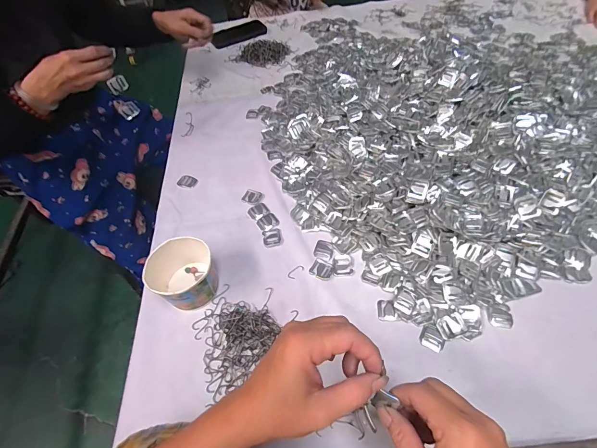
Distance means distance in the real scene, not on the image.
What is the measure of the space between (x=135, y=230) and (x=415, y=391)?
2.785 feet

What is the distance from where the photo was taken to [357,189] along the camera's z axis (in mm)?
575

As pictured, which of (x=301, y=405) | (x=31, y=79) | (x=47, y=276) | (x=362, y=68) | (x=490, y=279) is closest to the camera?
(x=301, y=405)

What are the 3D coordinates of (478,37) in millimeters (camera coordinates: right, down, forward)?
(488, -508, 892)

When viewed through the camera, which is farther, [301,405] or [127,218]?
[127,218]

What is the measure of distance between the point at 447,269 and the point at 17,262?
6.225ft

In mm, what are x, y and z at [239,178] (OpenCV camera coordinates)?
(-117, -91, 655)

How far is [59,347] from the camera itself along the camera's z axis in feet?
4.167

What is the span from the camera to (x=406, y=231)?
507mm

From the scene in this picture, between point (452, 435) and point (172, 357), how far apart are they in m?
0.373

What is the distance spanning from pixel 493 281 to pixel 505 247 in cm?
6.0

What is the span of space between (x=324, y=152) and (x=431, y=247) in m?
0.276

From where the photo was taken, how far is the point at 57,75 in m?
0.551

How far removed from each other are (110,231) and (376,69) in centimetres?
76.8

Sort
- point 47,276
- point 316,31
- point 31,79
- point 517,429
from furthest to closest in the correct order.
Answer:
point 47,276 → point 316,31 → point 31,79 → point 517,429

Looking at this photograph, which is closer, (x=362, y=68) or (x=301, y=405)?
(x=301, y=405)

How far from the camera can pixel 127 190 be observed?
0.880 m

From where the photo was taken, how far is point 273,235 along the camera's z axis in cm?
56.3

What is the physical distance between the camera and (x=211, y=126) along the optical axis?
0.772 m

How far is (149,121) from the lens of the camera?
3.012 feet

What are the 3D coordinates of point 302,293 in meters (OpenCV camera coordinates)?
(0.006, 0.106, 0.500)

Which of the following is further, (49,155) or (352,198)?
(49,155)

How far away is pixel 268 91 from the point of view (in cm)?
82.4
